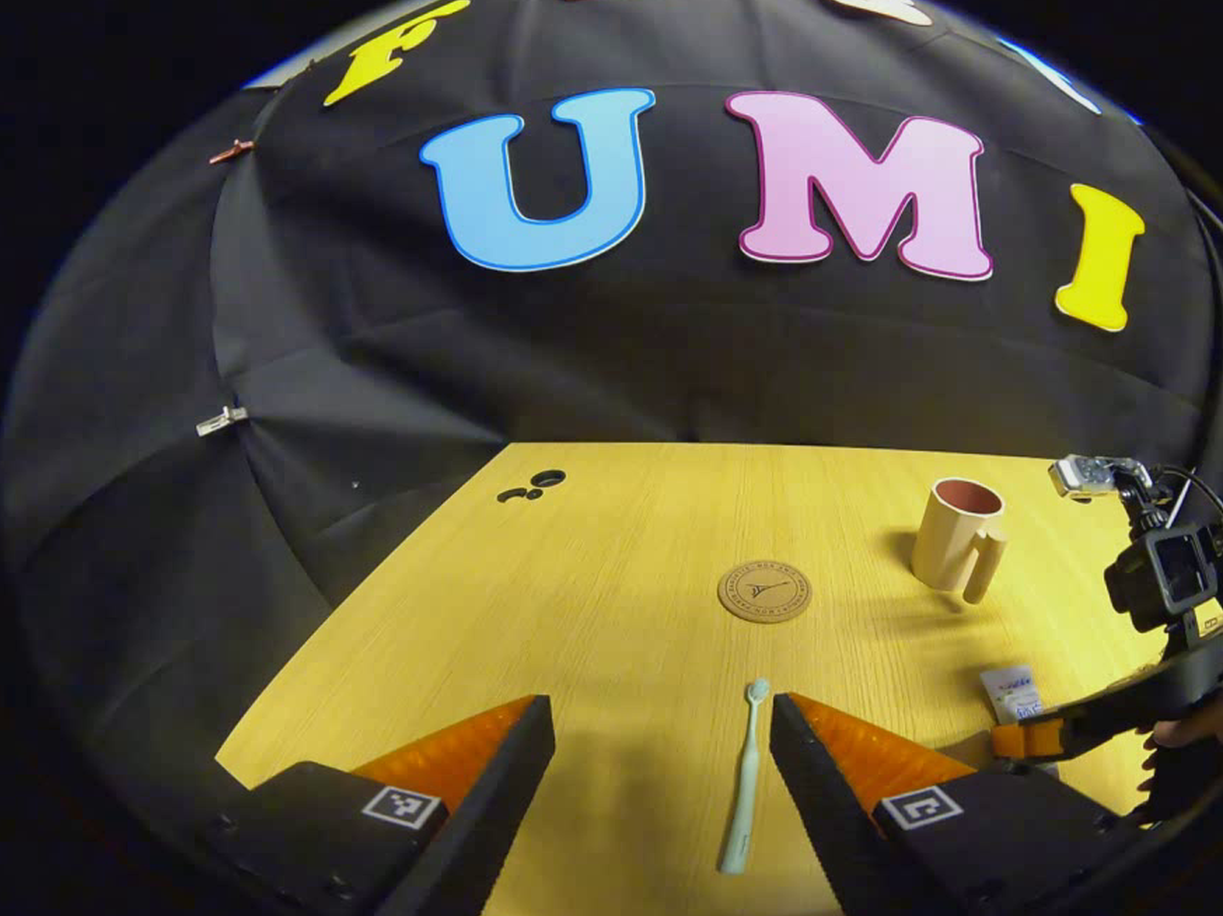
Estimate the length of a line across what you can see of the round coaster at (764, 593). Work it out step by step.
True size ≈ 9.0 cm
Opposite edges: (717, 592), (811, 592)
Apparent size = 811 - 717 = 94 px
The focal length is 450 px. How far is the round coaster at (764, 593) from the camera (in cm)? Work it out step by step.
Distance from the camera = focal length · true size / apparent size = 450 · 9.0 / 94 = 43.1 cm
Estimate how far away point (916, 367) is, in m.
0.558
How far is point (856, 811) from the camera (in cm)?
7.3
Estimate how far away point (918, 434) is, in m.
0.629
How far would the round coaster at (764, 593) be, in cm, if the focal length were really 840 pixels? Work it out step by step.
Distance from the camera = focal length · true size / apparent size = 840 · 9.0 / 94 = 80.4 cm
